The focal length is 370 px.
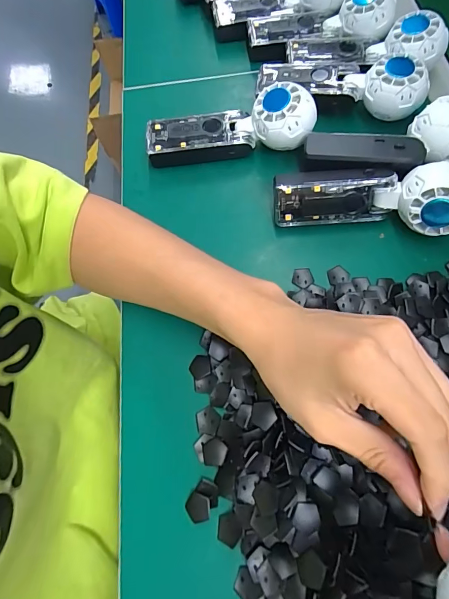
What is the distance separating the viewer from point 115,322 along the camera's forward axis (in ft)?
1.76

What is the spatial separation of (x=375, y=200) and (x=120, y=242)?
21.9 cm

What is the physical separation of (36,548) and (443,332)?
393 millimetres

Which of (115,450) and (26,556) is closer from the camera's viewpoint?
(26,556)

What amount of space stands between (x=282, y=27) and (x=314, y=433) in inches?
16.29

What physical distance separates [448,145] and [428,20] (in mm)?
150

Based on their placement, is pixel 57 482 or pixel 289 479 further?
pixel 57 482

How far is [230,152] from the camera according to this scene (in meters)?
0.36

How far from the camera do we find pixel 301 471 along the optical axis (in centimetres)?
27.8

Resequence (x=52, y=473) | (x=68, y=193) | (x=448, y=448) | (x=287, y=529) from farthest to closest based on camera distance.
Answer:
1. (x=52, y=473)
2. (x=68, y=193)
3. (x=287, y=529)
4. (x=448, y=448)

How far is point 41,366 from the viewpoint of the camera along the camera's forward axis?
0.37 metres

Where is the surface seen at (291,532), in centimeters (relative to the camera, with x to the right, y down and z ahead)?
(4.6, 14.9, 27.5)

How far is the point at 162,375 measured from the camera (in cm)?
35.6

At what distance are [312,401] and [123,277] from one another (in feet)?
0.55

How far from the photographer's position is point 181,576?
1.053 feet

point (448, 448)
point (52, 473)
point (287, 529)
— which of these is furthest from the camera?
point (52, 473)

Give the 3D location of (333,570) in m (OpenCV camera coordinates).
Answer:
(0.069, 0.161, 0.257)

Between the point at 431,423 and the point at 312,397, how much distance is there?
5.7 centimetres

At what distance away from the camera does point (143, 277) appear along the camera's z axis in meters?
0.28

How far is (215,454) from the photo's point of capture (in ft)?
0.98

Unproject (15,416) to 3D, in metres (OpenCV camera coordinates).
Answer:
(-0.177, 0.094, 0.354)

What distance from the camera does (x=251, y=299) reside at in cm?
24.4

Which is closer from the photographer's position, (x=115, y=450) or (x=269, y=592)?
(x=269, y=592)
